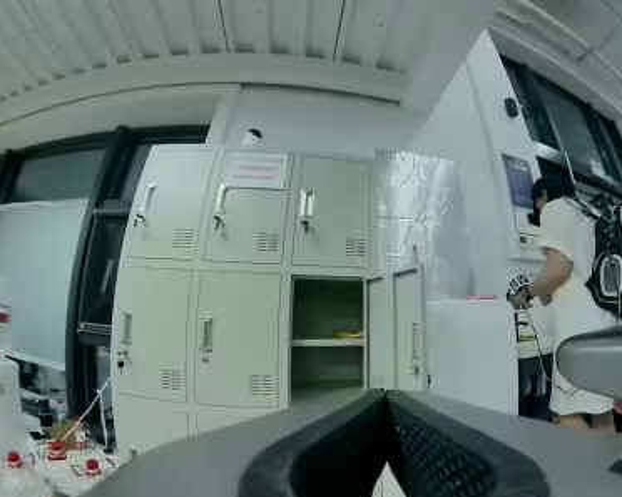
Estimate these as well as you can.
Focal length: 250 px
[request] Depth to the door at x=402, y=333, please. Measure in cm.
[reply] around 62 centimetres
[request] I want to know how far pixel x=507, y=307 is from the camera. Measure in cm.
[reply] around 72 centimetres
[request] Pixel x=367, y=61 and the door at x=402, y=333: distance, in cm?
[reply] around 181 centimetres
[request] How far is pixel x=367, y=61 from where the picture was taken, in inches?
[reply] around 61 inches
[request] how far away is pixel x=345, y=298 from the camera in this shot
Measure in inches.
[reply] around 47 inches
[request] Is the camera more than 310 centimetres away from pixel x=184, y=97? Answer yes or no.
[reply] no
